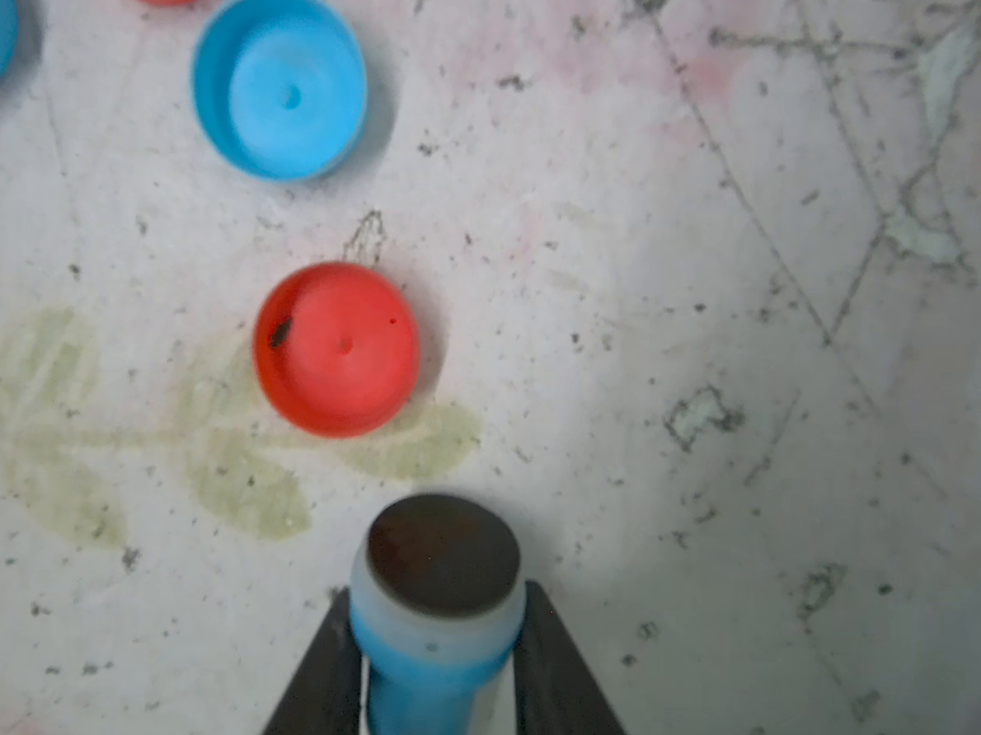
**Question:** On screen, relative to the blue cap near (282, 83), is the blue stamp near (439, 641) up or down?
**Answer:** down

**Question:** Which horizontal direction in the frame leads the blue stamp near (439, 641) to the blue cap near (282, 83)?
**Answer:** left

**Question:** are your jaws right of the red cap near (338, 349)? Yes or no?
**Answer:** yes

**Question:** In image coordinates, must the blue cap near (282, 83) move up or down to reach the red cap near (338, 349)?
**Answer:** down

